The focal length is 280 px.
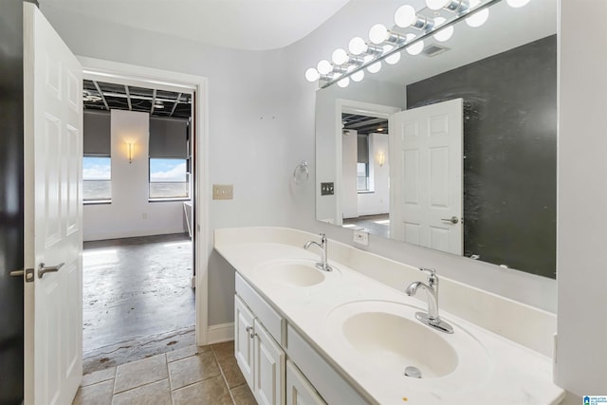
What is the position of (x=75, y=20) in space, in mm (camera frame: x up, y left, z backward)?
(1167, 1462, -1808)

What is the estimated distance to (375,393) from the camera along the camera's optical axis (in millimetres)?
671

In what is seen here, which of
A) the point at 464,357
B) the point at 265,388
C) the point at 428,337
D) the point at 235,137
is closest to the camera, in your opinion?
the point at 464,357

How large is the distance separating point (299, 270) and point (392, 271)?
0.62m

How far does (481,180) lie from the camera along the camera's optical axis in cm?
108

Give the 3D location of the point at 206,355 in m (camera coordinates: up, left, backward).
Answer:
(-1.15, 0.73, -2.12)

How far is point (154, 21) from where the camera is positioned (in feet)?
6.23

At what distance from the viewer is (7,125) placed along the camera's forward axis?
1.35 metres

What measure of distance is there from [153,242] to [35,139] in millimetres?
5365

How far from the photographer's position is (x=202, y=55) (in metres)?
2.16

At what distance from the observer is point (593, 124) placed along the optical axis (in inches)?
25.7

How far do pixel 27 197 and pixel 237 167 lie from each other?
133 cm

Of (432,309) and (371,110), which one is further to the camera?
(371,110)

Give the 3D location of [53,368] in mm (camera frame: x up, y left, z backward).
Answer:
(-803, 1209, -1364)

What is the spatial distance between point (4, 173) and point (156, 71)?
112 cm

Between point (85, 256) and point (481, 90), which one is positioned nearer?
point (481, 90)

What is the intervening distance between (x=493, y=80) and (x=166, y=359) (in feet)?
8.37

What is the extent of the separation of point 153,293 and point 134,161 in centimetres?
392

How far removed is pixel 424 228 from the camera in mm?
1297

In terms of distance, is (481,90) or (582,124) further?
(481,90)

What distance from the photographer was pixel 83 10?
5.86ft

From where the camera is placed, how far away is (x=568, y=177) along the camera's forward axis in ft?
2.26

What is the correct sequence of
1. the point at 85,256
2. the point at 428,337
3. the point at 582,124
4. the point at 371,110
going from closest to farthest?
the point at 582,124 < the point at 428,337 < the point at 371,110 < the point at 85,256
